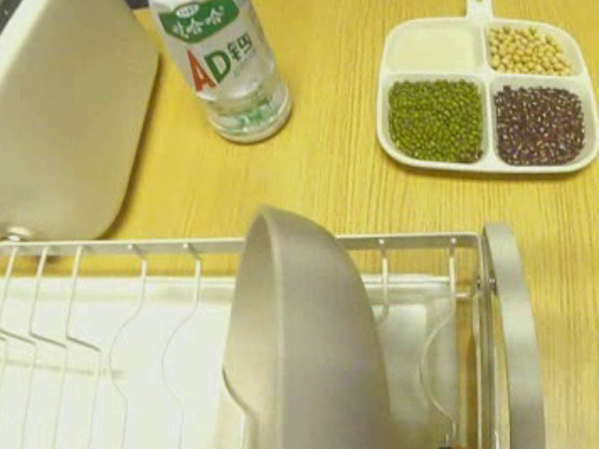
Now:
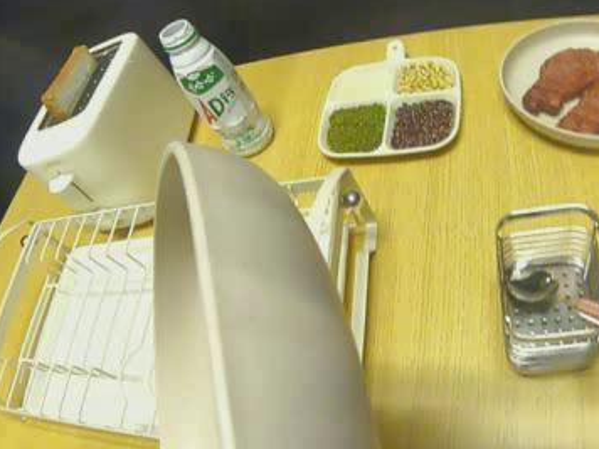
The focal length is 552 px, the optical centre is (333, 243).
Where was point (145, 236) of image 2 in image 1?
[95, 277]
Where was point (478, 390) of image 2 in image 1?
out of view
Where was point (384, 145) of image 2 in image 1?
[489, 154]
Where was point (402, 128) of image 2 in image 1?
[511, 128]
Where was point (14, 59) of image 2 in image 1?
out of view
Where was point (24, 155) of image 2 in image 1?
out of view
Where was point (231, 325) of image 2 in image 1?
moved
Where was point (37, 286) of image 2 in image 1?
out of view
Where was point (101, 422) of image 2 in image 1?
out of view
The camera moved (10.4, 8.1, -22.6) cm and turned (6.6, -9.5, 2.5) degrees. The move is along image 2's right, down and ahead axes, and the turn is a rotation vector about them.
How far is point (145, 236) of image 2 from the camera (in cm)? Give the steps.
Same point in image 1: (95, 277)
Lens distortion: too large to triangulate
Depth by eye ≈ 59.6 cm
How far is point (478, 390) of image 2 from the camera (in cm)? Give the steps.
Same point in image 1: out of view, so can't triangulate
Depth by eye ≈ 38.7 cm
